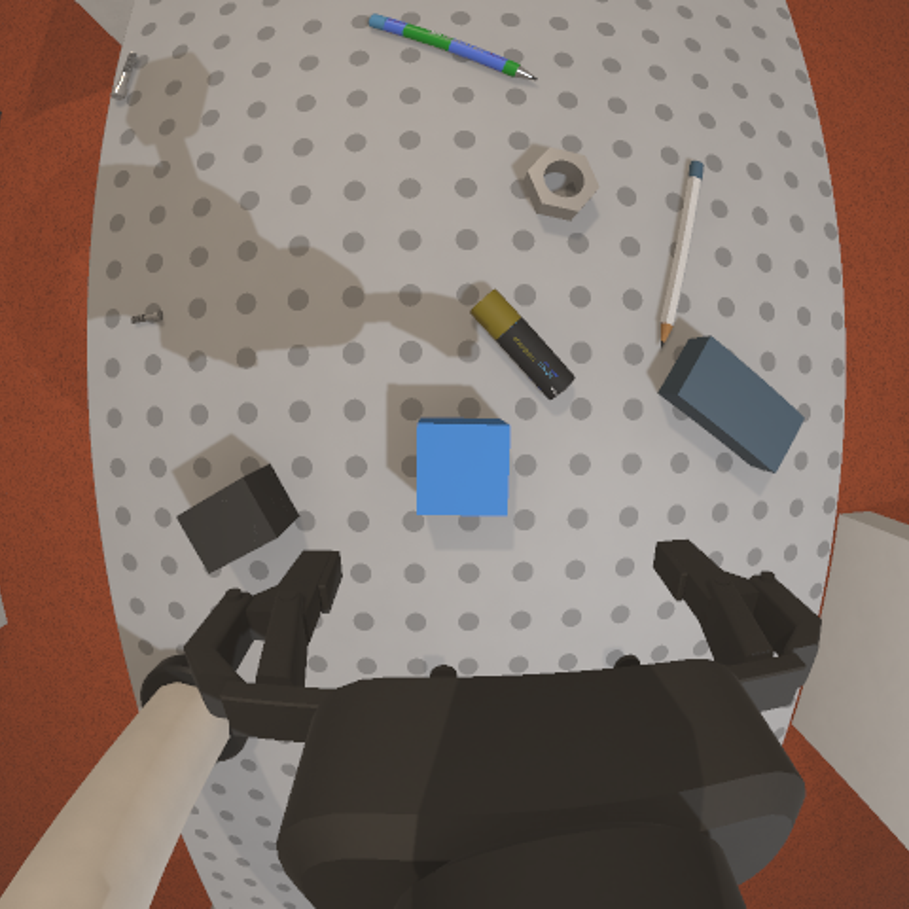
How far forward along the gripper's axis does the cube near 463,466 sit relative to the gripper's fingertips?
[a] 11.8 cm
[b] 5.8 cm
a
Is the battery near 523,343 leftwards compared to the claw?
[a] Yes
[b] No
b
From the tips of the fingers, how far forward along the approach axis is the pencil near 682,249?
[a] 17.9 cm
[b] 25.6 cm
a
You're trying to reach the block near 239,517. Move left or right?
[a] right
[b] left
b
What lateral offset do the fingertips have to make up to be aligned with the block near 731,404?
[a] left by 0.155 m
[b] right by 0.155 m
b
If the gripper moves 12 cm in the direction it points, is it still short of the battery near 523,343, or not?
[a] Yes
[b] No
a
